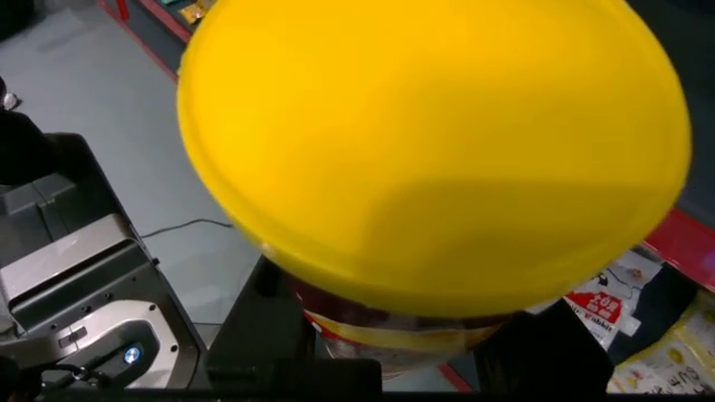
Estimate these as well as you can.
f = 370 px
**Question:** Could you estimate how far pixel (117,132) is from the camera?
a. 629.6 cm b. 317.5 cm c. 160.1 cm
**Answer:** c

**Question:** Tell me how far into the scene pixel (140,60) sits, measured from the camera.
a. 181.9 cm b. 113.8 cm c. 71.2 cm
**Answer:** a

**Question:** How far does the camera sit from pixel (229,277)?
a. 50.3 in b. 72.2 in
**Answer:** a

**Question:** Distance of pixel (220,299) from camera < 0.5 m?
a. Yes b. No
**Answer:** b

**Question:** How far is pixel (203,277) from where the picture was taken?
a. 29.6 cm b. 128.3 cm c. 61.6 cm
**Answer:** b

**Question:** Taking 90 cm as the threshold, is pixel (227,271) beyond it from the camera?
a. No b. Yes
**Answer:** b

